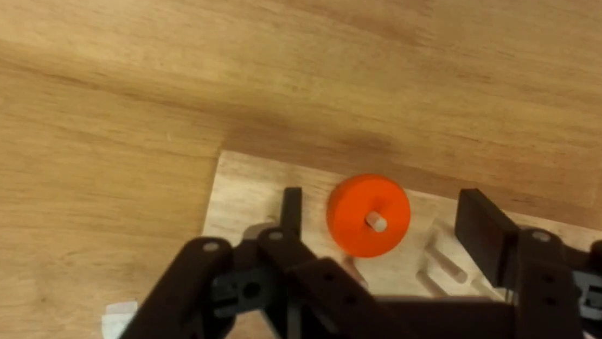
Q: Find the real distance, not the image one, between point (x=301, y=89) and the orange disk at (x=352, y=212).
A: 2.2 inches
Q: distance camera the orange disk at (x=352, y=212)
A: 6.4 inches
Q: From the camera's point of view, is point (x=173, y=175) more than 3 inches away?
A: Yes
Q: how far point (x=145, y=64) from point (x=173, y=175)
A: 1.8 inches
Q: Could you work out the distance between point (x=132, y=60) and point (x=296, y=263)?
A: 4.0 inches
